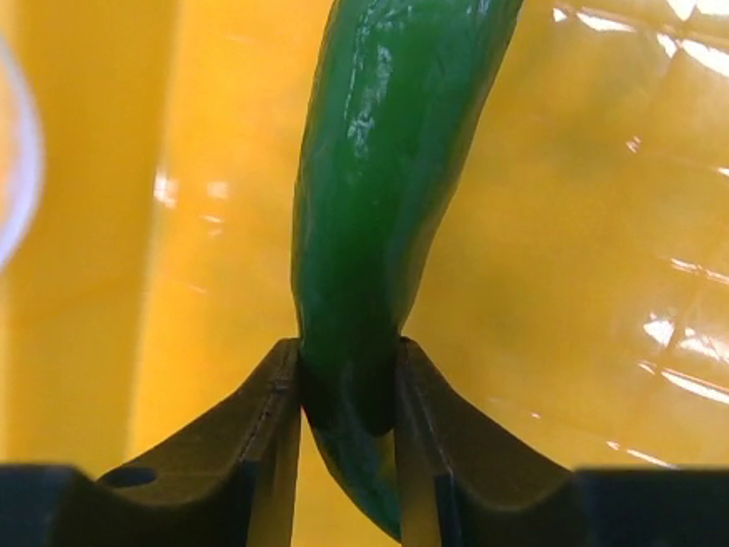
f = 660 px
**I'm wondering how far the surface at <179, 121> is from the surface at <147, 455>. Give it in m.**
It's about 0.143 metres.

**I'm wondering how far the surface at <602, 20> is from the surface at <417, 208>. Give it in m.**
It's about 0.086 metres.

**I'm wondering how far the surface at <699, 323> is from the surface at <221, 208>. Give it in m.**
It's about 0.142 metres.

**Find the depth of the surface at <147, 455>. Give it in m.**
0.082 metres, roughly.

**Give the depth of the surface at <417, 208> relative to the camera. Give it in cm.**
Roughly 11.0 centimetres.

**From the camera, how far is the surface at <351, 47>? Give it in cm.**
Its depth is about 10.0 centimetres.

